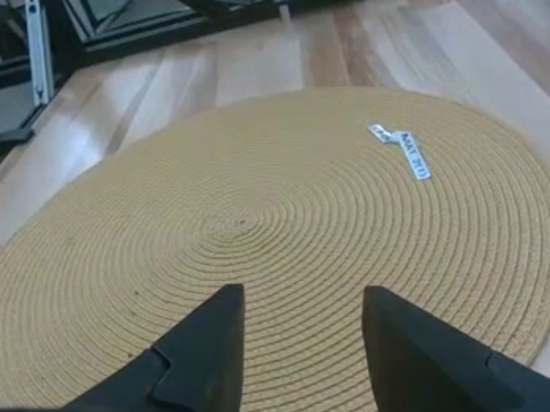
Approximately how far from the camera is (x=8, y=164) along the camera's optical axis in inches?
20.26

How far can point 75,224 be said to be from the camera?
38.5 cm

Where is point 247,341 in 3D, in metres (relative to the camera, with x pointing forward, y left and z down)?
(0.257, 0.014, 0.068)

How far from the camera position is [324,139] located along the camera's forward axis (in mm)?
397

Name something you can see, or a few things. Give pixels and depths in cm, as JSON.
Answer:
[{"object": "small white tag", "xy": [414, 160], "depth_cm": 34.7}]

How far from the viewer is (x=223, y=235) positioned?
0.332 meters

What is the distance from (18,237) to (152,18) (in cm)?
48.9

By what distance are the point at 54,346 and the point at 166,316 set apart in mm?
67

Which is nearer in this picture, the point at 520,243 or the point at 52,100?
the point at 520,243

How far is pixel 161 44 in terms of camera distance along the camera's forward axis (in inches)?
27.91

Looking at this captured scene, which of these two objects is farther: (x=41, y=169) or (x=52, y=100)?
(x=52, y=100)

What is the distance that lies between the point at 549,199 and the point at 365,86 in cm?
21.2

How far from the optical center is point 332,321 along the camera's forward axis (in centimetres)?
25.5

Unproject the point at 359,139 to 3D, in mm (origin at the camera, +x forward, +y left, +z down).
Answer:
(385, -62, -49)

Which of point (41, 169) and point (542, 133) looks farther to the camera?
point (41, 169)

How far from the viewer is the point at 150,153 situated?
1.469ft

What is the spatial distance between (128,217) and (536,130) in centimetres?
28.8

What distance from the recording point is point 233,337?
0.272 ft
